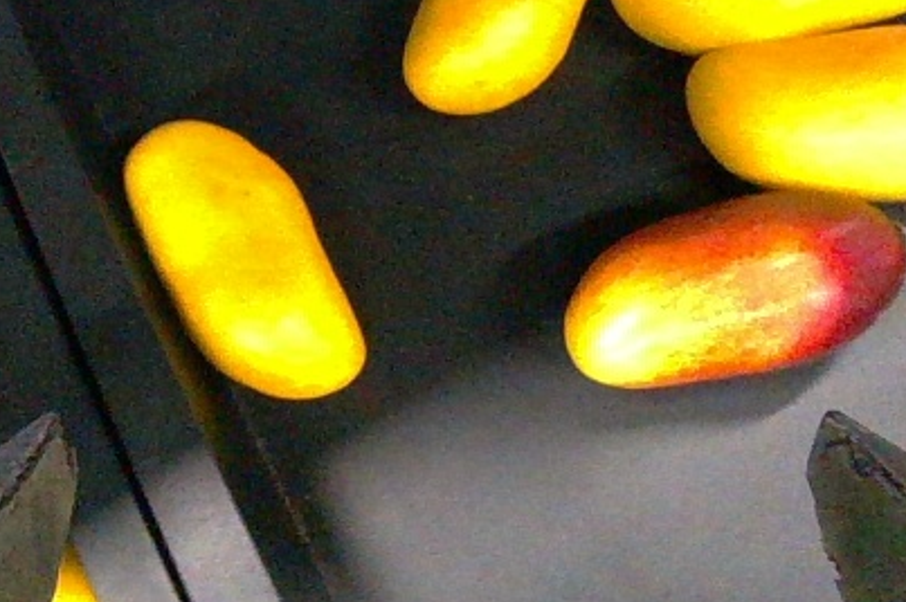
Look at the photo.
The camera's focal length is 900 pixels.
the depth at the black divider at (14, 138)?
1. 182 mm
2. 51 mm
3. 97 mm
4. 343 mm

4

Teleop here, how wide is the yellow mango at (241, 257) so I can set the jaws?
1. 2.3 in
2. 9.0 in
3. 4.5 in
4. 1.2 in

1

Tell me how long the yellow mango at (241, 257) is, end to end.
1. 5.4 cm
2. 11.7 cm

2

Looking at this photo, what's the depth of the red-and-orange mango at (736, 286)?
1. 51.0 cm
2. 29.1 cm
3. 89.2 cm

2

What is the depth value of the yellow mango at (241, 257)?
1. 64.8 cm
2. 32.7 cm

2

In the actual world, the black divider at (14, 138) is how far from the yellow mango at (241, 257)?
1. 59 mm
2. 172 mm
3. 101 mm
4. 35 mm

3

